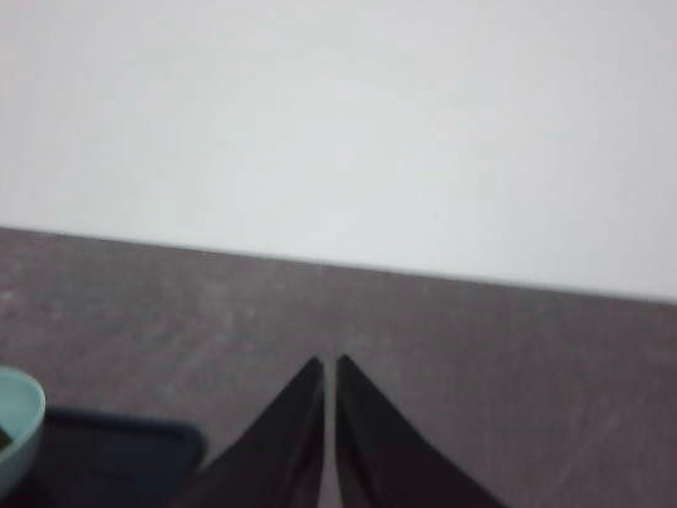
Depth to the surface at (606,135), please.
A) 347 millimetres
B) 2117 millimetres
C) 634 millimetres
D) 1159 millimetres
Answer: C
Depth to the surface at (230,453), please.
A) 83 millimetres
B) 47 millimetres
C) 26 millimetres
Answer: A
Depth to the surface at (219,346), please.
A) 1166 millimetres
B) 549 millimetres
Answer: B
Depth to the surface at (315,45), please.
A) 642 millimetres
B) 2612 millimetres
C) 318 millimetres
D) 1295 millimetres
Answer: A
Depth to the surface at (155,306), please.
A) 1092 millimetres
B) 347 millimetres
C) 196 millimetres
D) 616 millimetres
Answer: D
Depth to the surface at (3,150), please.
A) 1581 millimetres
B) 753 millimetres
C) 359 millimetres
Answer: B
